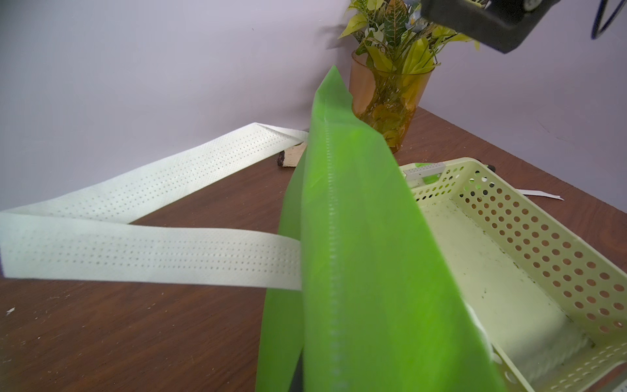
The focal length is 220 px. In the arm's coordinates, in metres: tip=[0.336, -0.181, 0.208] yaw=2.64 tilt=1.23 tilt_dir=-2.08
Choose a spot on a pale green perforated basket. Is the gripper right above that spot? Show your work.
Pale green perforated basket: at (545, 293)
Going straight down, the gripper lands: below the picture
Gap right in the picture ≈ 0.340 m
Gap up in the picture ≈ 0.109 m
Picture right, in the arm's axes = (cos(yaw), sin(yaw)) = (cos(2.64), sin(2.64)) = (-0.877, 0.481)
Picture up, in the arm's axes = (-sin(yaw), cos(yaw)) = (-0.481, -0.877)
Move = gap right * picture right + gap up * picture up = 0.340 * (-0.877, 0.481) + 0.109 * (-0.481, -0.877) = (-0.351, 0.068) m
Target = tip + move = (0.336, -0.181) + (-0.351, 0.068) = (-0.015, -0.113) m
Length of the move = sqrt((-0.351)^2 + 0.068^2) = 0.358 m
Lined up (within 0.02 m)? 0.358 >= 0.02, so no
